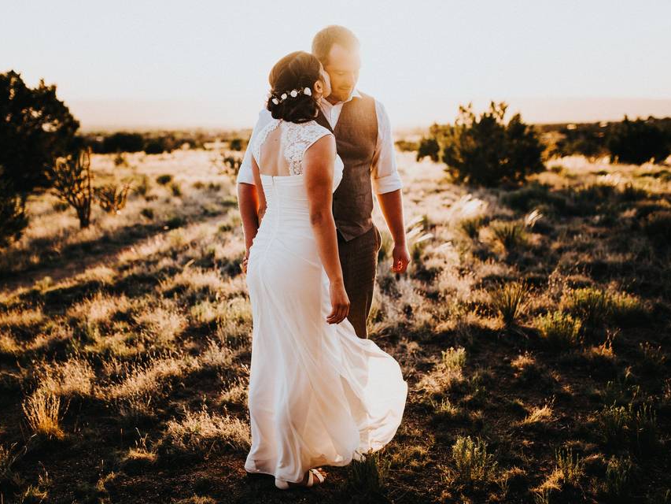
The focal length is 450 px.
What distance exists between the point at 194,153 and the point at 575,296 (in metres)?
30.3

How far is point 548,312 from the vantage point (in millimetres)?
4931

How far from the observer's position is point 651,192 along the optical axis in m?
11.3

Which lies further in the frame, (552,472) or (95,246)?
(95,246)

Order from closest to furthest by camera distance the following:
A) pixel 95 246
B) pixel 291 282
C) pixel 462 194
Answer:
pixel 291 282 → pixel 95 246 → pixel 462 194

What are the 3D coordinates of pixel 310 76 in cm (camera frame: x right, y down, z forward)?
(-13, -88, 223)

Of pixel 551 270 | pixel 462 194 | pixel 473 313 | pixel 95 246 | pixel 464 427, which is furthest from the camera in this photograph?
pixel 462 194

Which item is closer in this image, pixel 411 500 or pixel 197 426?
pixel 411 500

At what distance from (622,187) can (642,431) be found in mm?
10371

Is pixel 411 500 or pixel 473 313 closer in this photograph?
pixel 411 500

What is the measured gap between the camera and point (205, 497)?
2.88 metres

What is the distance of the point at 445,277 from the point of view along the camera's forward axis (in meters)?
6.58

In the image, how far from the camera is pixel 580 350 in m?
4.58

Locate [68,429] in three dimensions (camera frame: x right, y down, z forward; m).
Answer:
(-2.24, 1.49, 3.68)

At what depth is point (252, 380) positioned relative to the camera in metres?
2.78

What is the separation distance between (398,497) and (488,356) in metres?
2.19

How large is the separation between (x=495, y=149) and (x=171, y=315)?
11601 millimetres

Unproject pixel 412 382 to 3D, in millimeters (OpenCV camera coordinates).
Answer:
(732, 1242, 4279)

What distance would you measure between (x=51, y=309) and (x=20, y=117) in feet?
33.6

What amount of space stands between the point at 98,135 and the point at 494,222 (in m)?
52.9

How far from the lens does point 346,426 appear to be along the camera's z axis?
2.77m

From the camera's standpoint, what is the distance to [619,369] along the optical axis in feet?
13.9

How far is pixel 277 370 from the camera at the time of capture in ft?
8.94
